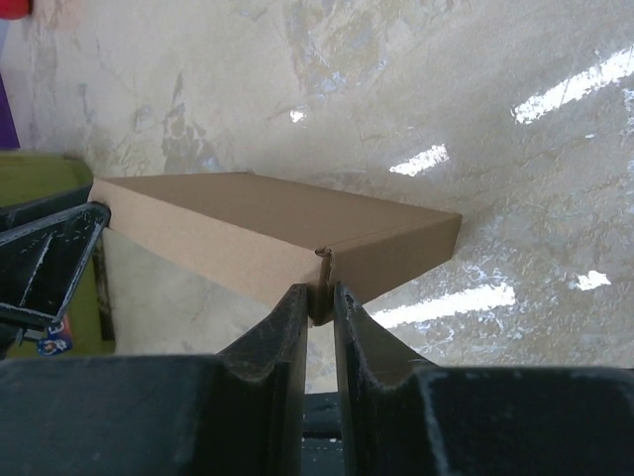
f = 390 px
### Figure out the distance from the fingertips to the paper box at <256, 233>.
I'd put it at 3.7cm.

